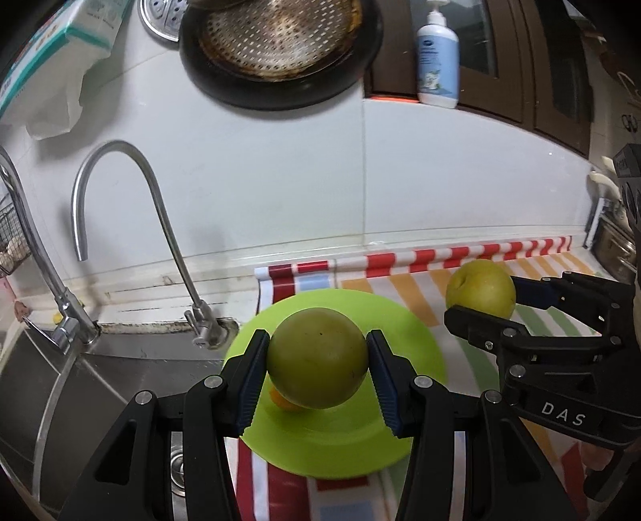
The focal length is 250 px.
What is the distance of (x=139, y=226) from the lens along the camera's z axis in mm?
294

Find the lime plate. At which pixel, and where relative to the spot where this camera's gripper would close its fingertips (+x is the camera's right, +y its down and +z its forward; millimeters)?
(349,445), offset (26, 107, 35)

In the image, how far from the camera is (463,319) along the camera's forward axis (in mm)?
119

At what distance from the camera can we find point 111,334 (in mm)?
304

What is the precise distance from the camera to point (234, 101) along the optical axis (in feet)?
0.695

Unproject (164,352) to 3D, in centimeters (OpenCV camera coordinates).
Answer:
(-21.4, 11.1, 28.3)

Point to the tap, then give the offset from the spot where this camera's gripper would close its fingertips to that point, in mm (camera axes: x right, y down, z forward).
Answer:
[158, 200], offset (-148, -102, 57)

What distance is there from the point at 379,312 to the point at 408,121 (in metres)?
0.243

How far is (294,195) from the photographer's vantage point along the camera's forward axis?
0.992 feet

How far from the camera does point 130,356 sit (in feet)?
0.901

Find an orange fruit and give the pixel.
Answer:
(281, 401)

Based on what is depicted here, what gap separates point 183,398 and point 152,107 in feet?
1.066

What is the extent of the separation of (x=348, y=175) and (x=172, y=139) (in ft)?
0.756

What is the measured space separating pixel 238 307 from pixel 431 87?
41.3 cm

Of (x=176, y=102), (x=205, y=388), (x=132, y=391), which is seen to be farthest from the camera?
(x=132, y=391)

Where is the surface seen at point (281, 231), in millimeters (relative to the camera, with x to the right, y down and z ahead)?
(-50, -56, 331)

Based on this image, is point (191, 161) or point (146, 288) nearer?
point (191, 161)

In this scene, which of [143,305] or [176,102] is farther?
[143,305]

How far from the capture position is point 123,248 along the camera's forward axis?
30.9 cm

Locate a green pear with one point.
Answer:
(317, 358)

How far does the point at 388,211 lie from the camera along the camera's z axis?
0.327 metres
